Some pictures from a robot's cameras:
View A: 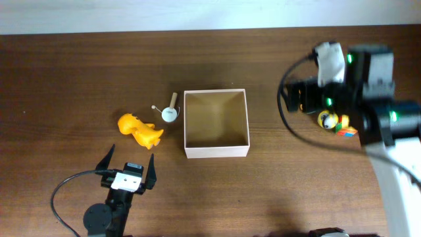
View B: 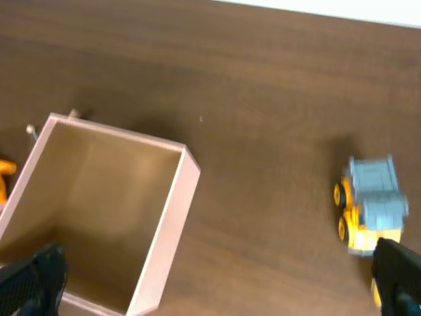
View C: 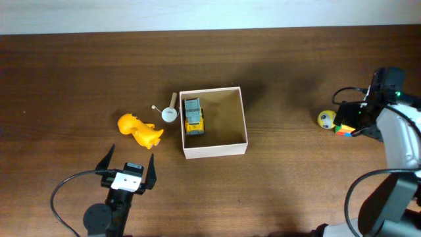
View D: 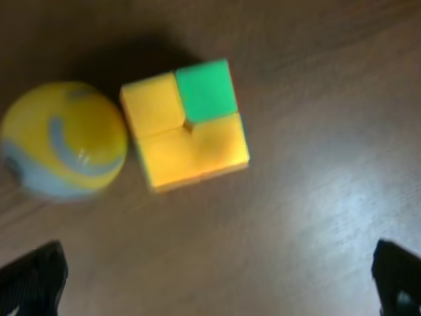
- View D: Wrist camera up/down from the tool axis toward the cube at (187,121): Up
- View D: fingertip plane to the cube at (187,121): 0.058 meters
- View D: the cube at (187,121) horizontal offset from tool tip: Left: 0.011 meters
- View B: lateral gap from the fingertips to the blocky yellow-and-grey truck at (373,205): Right: 0.169 meters
